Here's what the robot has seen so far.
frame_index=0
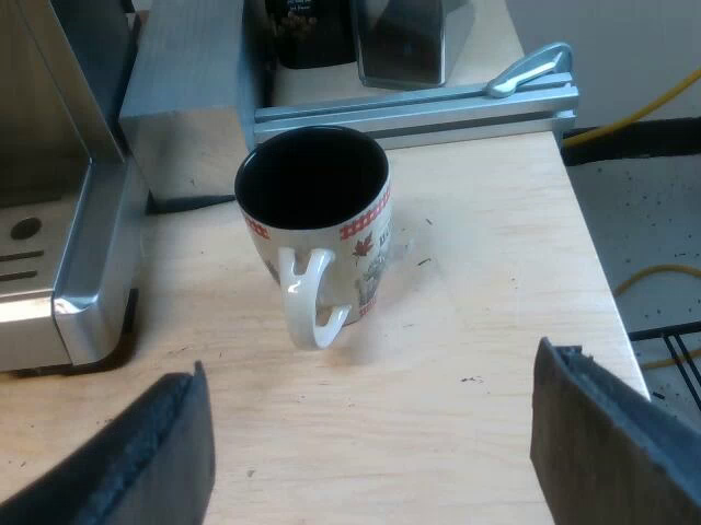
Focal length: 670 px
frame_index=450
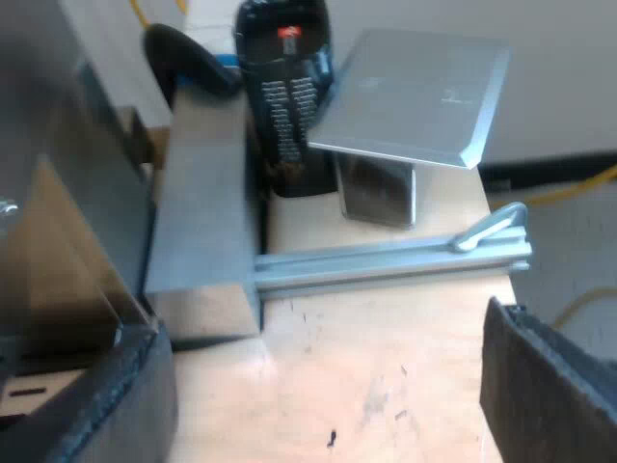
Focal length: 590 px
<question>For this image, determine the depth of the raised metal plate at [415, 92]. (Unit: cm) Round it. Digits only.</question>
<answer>52</answer>
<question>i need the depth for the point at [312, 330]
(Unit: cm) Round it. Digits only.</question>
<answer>53</answer>
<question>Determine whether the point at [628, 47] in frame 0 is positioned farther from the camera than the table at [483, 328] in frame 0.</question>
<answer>yes</answer>
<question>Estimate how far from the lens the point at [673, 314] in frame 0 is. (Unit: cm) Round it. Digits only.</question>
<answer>140</answer>
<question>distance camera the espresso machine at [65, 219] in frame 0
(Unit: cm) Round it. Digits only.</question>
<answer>44</answer>
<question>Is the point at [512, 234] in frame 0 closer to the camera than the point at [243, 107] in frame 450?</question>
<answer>yes</answer>
